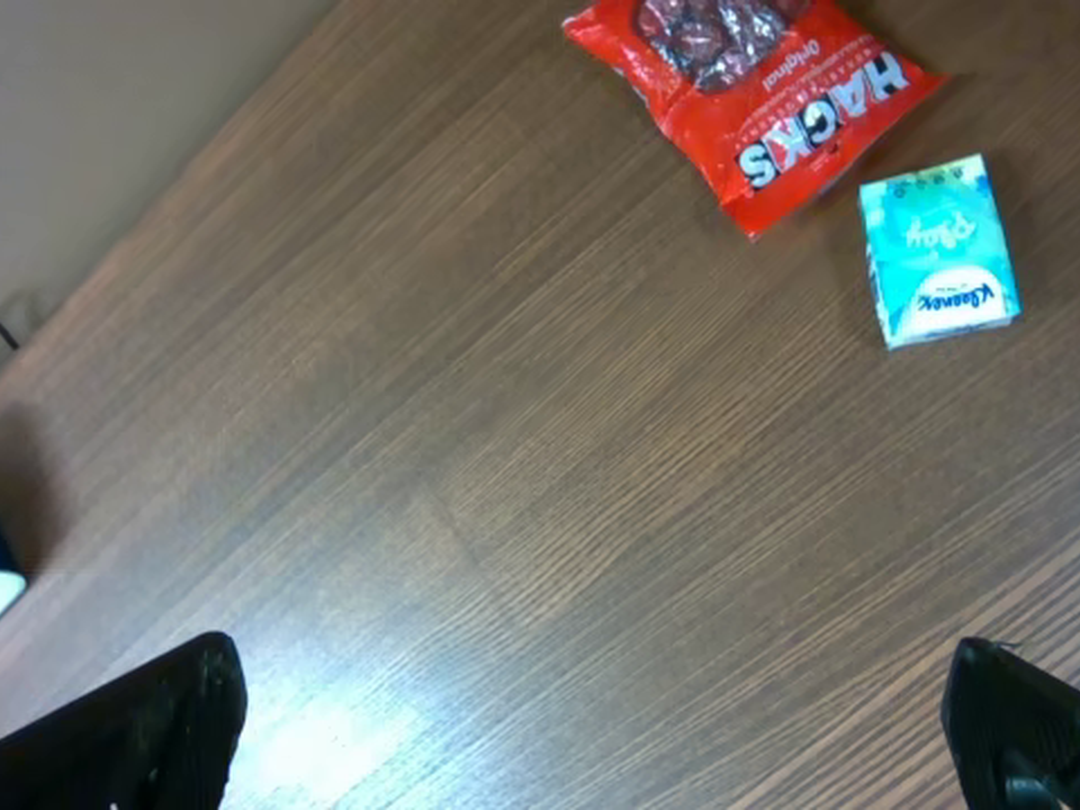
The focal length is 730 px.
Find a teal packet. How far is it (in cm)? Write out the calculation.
Position in the image: (943, 280)
Edge pixels: (917, 174), (955, 334)
Apparent size = sqrt((955 - 917)^2 + (334 - 174)^2) = 164 px
True size ≈ 7.3 cm
Depth = focal length * true size / apparent size = 730 * 7.3 / 164 = 32.5 cm
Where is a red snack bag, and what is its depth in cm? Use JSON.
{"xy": [772, 86], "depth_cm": 34.7}
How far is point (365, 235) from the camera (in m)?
0.442
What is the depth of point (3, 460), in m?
0.504
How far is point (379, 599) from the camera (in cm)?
40.4
